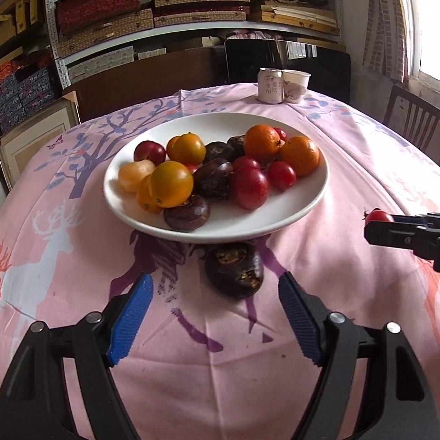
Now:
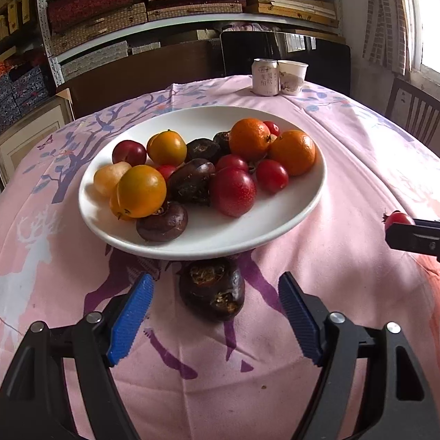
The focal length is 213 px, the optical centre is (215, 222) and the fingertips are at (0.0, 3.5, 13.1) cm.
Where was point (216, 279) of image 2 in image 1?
[240, 259]
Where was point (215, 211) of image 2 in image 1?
[233, 204]
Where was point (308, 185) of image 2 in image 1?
[313, 183]
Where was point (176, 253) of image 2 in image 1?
[207, 235]
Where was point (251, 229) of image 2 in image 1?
[265, 219]
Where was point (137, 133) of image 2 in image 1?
[155, 135]
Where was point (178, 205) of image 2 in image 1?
[201, 198]
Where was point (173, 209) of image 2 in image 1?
[198, 200]
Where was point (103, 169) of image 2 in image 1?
[128, 166]
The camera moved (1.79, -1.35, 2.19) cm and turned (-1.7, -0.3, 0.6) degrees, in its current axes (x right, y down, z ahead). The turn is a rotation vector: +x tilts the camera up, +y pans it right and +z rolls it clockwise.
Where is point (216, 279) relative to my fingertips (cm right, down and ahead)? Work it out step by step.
Same point in image 1: (240, 259)
Lens distortion: small
Corrected for the turn = (240, 259) rotated by (1.7, 0.3, -0.6) degrees = (241, 252)
Parallax in y = 252 − 279 = -27 px
Pixels from centre = 252 − 222 = 30 px
Depth = (focal length × move down − pixels from centre × move ahead) / parallax = (213 × (-1.35) − 30 × 2.19) / (-27) = (-287.55 − 65.7) / (-27) = -353.25 / (-27) = 13.1 cm
Right of the camera = (x − centre x) × depth / focal length = (216 − 215) × 13.1 / 213 = 0.1 cm
Down from the camera = (y − centre y) × depth / focal length = (279 − 222) × 13.1 / 213 = 3.5 cm
From the fingertips = (right, down, depth) − fingertips = (0.1, 3.5, 13.1) − (0.0, 3.5, 13.1) = (0.1, 0.0, 0.0) cm
Would the fingertips close on that exact spot? yes
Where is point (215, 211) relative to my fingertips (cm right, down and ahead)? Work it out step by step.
Same point in image 1: (233, 204)
Lens distortion: small
Corrected for the turn = (233, 204) rotated by (1.7, 0.3, -0.6) degrees = (234, 197)
Parallax in x = 234 − 215 = 19 px
Pixels from centre = 234 − 215 = 19 px
Depth = (focal length × move right − pixels from centre × move ahead) / parallax = (213 × 1.79 − 19 × 2.19) / 19 = (381.27 − 41.61) / 19 = 339.66 / 19 = 17.9 cm
Right of the camera = (x − centre x) × depth / focal length = (215 − 215) × 17.9 / 213 = 0.0 cm
Down from the camera = (y − centre y) × depth / focal length = (211 − 222) × 17.9 / 213 = -0.9 cm
From the fingertips = (right, down, depth) − fingertips = (0.0, -0.9, 17.9) − (0.0, 3.5, 13.1) = (0.0, -4.4, 4.8) cm
Would the fingertips close on that exact spot? no
